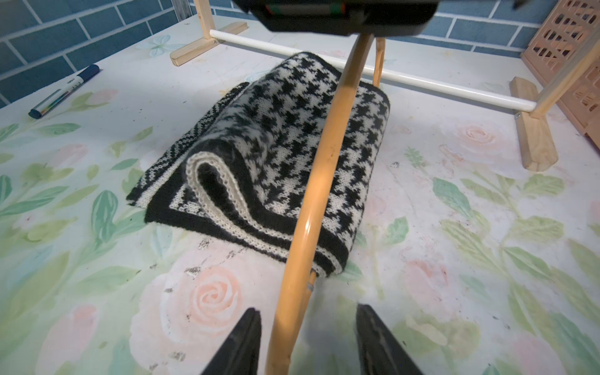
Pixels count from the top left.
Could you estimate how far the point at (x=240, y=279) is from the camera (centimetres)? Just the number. 18
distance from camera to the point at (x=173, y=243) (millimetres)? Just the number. 196
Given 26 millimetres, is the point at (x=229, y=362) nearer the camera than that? No
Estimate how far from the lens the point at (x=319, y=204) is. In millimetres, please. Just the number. 88
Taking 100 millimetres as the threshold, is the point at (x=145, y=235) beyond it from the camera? Yes
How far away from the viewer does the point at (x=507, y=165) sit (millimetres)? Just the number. 261
